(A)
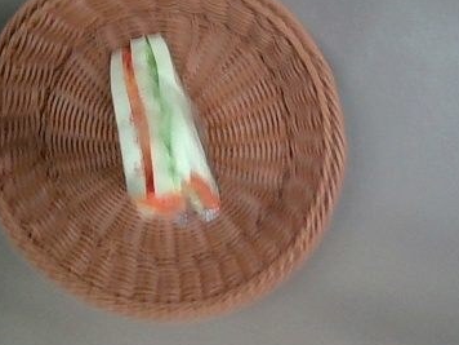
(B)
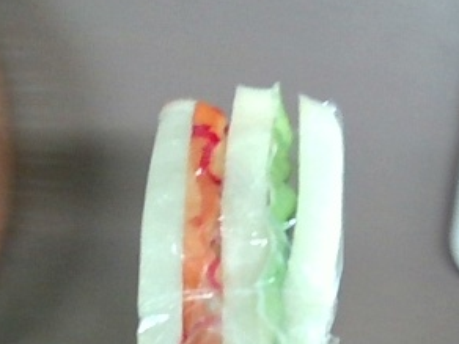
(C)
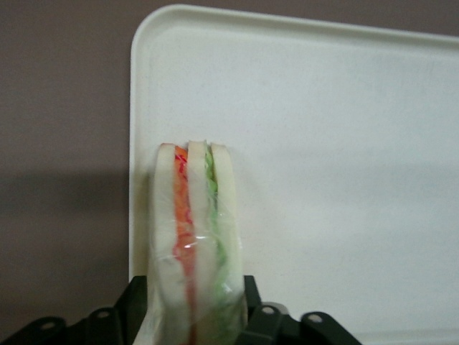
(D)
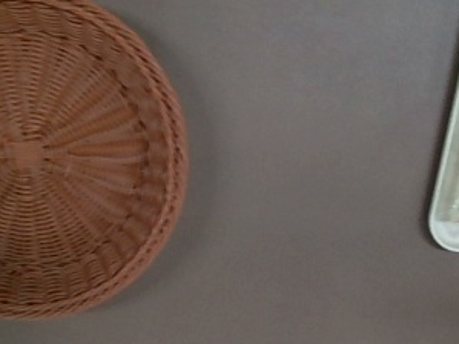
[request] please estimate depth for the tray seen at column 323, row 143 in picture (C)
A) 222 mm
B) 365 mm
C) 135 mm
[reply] A
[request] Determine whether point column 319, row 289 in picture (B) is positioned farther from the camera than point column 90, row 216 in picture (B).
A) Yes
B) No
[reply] B
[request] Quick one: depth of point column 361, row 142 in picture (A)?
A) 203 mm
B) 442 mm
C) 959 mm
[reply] B
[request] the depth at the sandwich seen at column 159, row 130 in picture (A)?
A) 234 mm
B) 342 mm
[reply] B
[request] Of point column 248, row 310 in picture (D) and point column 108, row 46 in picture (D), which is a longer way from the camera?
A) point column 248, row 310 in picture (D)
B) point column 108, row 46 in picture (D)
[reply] A
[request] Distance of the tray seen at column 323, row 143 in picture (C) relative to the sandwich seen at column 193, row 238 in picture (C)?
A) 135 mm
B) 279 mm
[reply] A
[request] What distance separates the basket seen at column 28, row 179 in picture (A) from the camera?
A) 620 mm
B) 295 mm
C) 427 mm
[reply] C
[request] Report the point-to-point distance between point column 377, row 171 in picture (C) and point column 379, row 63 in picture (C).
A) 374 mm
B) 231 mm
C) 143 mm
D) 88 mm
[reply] D
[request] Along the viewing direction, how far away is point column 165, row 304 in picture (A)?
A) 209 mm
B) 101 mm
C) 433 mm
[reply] C
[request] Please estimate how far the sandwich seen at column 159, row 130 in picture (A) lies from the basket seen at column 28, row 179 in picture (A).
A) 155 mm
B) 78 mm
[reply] A
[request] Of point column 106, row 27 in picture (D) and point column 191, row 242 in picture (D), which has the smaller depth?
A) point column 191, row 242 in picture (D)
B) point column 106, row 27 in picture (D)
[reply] B
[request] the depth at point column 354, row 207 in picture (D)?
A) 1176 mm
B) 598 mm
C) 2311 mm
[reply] B
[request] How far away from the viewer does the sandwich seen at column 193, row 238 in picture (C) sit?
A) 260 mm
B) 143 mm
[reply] B
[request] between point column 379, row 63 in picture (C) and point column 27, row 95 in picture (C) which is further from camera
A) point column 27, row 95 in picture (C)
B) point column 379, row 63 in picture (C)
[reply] B
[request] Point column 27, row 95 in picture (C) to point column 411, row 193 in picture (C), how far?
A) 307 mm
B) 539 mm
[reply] A
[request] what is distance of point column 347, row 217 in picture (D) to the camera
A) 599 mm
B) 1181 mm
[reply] A
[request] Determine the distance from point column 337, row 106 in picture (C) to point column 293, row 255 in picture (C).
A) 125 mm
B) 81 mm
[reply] A
